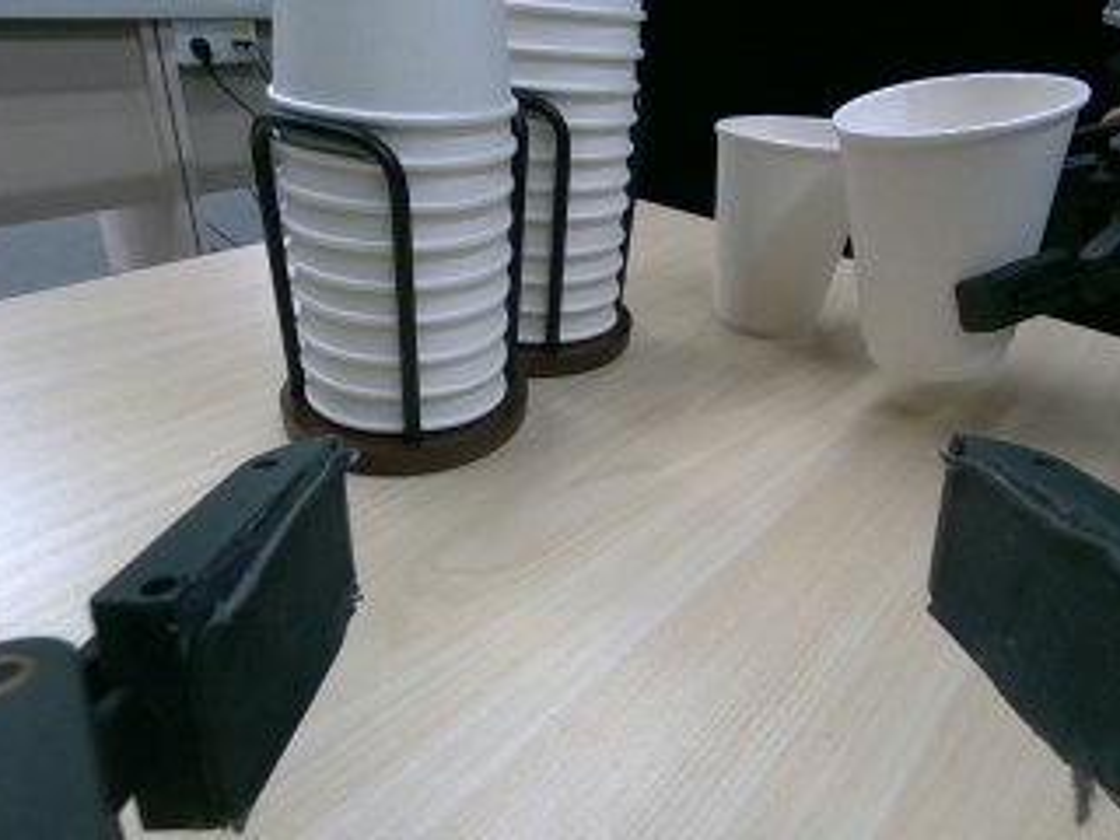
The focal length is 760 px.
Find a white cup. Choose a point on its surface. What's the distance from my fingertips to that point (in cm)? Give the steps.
Where the fingertips would meet: pixel (649, 470), depth ≈ 11.4 cm
White cup: pixel (953, 138), depth ≈ 26.6 cm
Ahead = object depth - fingertip depth = 26.6 - 11.4 = 15.2 cm
Right of the fingertips ≈ 12.0 cm
Down from the fingertips ≈ -10.7 cm
Distance = √(ahead² + right² + down²) = √(15.2² + 12.0² + (-10.7)²) = 22.1 cm
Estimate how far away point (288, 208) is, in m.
0.270
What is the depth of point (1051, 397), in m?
0.392
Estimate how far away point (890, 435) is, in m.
0.351
